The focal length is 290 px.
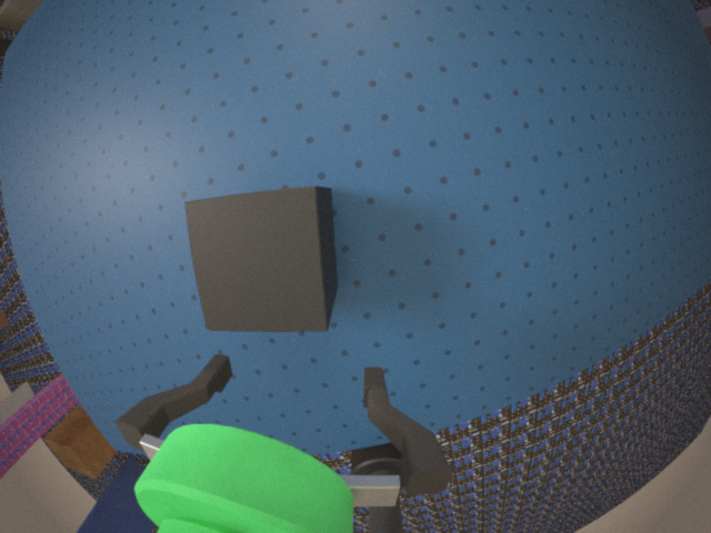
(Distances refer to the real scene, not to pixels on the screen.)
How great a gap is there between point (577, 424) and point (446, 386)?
1659 millimetres

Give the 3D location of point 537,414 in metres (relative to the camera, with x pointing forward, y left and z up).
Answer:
(1.116, -0.907, -0.741)

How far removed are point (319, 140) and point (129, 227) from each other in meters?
0.239

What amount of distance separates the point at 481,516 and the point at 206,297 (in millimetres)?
2400

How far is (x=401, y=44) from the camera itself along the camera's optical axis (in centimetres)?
21.3

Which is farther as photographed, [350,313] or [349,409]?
[349,409]

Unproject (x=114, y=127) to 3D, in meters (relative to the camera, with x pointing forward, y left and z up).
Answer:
(0.230, 0.284, 0.164)

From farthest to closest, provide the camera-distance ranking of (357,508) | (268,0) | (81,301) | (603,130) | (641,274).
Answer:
(357,508) → (81,301) → (641,274) → (603,130) → (268,0)

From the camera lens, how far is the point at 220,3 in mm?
196

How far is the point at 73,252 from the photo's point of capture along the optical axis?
10.61 inches

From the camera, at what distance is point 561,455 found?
4.044 feet

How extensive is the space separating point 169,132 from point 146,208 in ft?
0.281

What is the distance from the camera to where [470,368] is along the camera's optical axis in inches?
11.68

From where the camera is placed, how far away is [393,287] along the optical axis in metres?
0.273

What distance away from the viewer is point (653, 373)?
109.2cm

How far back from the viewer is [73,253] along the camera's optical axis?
27.0 centimetres

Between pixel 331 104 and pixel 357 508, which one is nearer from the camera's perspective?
pixel 331 104
